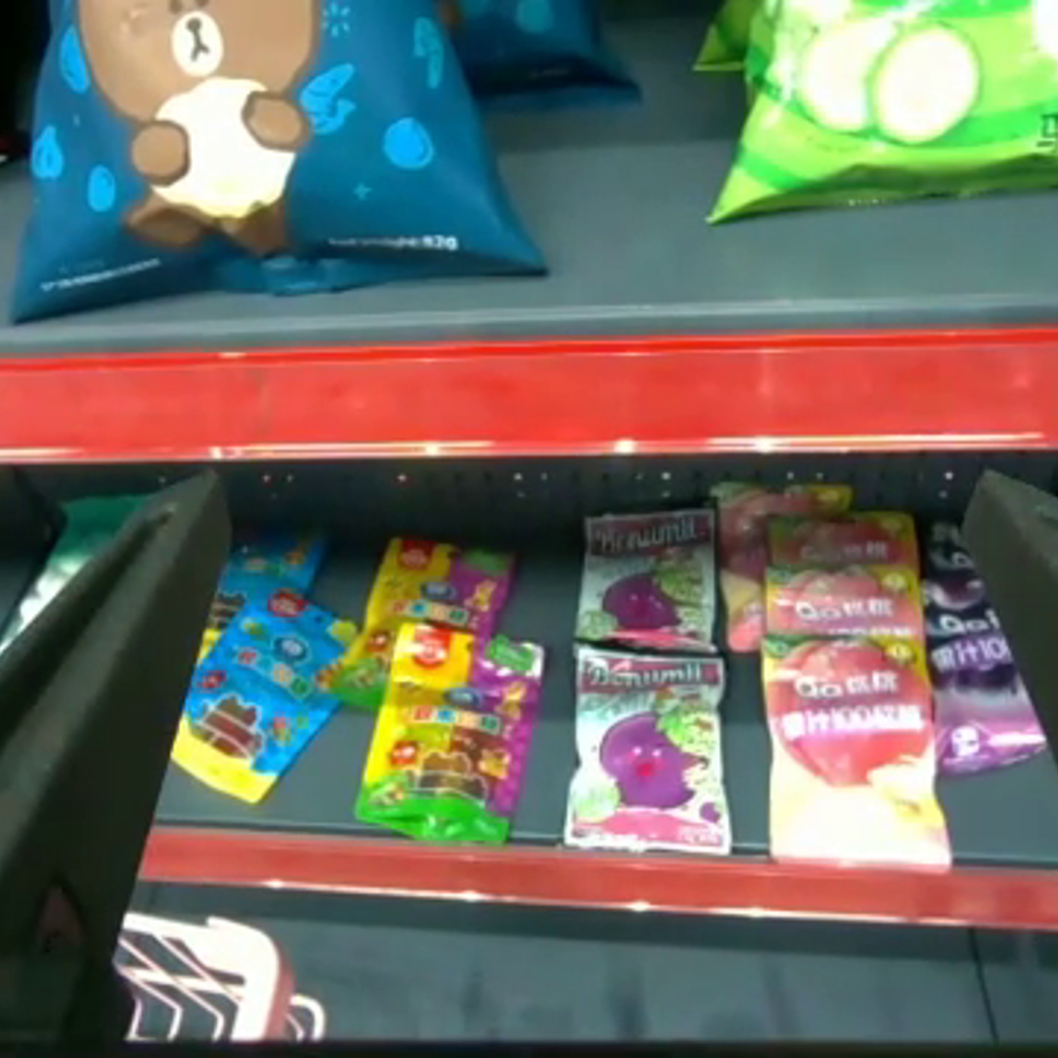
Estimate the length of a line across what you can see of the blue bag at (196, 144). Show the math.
Actual size: about 16.6 cm
Edges: (34, 160), (476, 119)
Size in the image = sqrt((476 - 34)^2 + (160 - 119)^2) = 444 px
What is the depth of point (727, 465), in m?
0.807
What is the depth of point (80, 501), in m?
0.921
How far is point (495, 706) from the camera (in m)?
0.708
